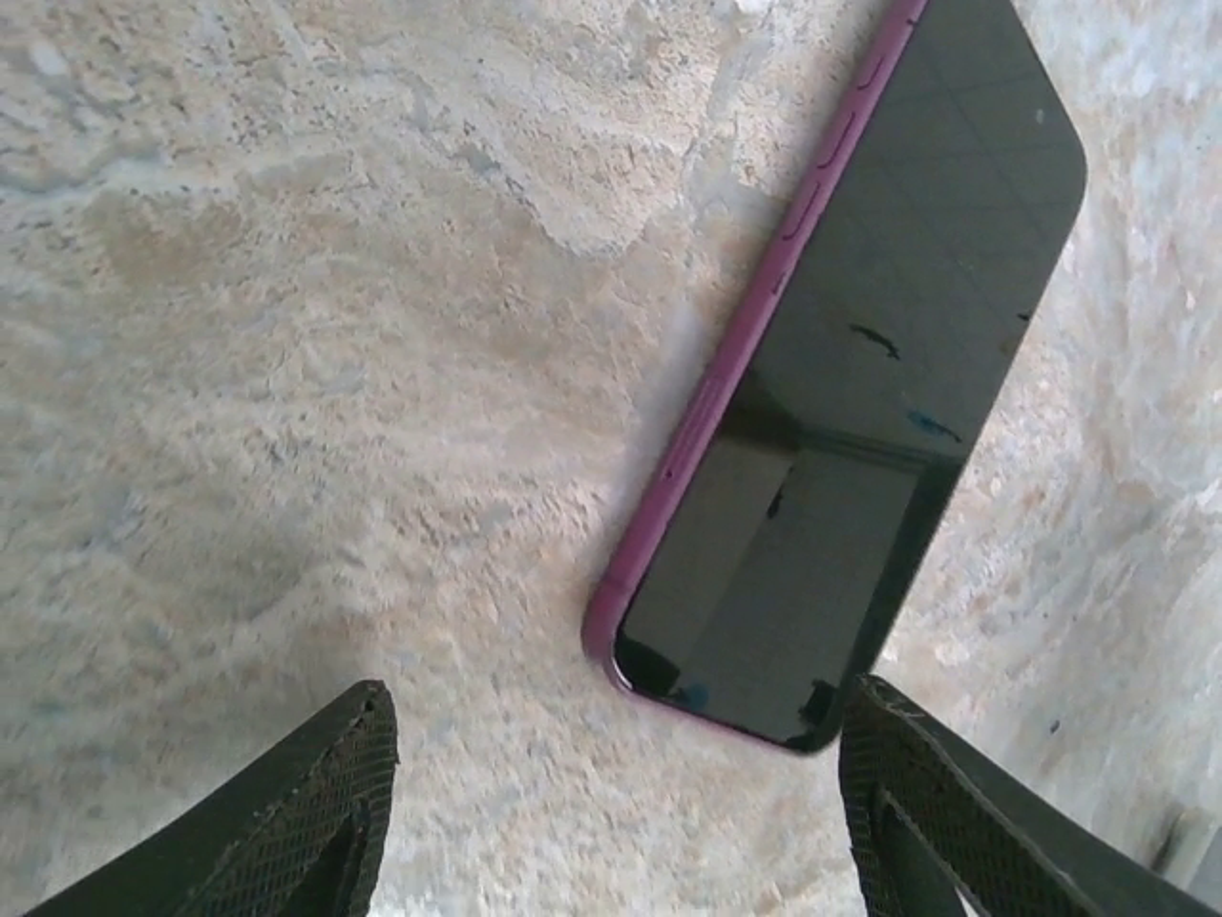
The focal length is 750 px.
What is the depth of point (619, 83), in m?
0.11
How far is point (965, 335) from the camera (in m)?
0.15
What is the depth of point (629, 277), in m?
0.12
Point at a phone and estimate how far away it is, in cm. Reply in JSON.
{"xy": [766, 562], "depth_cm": 13.1}
